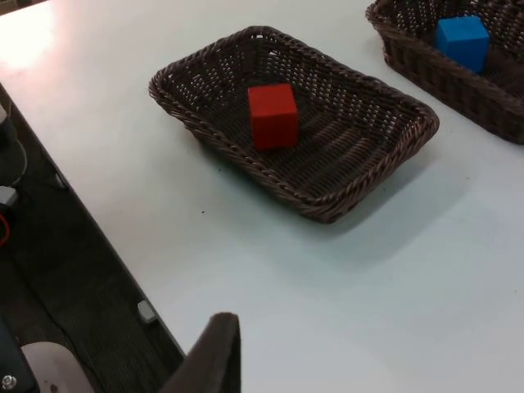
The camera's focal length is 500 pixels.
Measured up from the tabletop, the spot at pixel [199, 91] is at 24 mm.
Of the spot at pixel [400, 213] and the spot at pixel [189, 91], the spot at pixel [189, 91] is higher.
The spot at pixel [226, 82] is 18 mm above the tabletop.
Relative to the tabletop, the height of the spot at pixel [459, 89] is 37 mm.
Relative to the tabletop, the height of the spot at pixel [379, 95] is 56 mm.
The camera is 380 mm above the tabletop.
